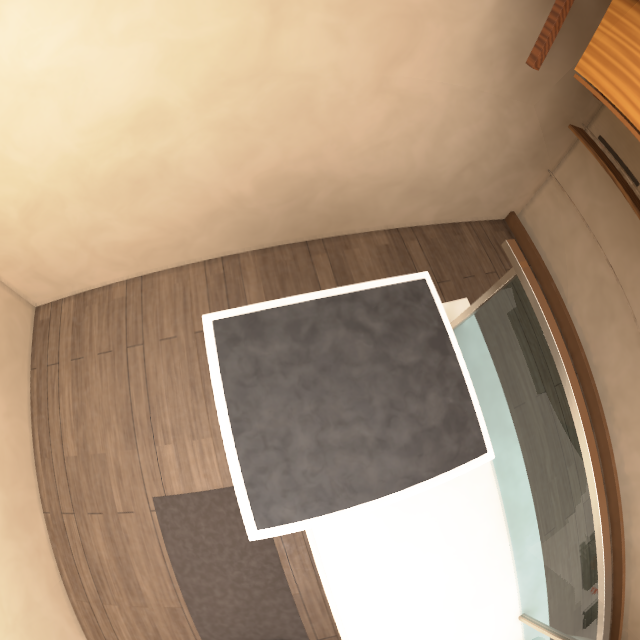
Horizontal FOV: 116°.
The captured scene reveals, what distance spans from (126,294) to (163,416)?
3.420ft

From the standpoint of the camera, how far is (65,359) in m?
1.958

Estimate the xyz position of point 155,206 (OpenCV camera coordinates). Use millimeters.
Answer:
(-1033, -713, 1717)

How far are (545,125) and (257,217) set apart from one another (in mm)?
2378

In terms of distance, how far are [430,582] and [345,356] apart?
3.483ft

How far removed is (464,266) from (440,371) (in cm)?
238.5

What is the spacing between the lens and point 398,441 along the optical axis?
1.668 ft

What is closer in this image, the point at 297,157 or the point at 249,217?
the point at 297,157

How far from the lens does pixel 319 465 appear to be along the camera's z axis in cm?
48.3

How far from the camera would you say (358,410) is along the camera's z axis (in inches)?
20.65

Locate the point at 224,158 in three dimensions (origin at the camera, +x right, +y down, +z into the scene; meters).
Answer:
(-0.538, -0.910, 1.571)

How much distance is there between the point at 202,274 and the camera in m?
2.348

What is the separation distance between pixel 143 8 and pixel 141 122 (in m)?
0.597

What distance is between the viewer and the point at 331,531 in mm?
941

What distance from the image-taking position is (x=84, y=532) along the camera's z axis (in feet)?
4.851

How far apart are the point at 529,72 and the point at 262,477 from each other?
8.004ft

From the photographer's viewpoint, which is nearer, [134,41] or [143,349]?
[134,41]

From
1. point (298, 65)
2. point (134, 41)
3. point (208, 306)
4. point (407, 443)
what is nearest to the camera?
point (407, 443)

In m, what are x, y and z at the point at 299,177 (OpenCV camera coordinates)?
(-0.131, -0.908, 1.877)

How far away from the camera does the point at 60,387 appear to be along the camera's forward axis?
6.131 ft

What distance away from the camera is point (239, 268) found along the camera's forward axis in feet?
7.857

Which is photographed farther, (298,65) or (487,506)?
(298,65)

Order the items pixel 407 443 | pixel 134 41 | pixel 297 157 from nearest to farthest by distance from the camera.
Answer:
pixel 407 443
pixel 134 41
pixel 297 157
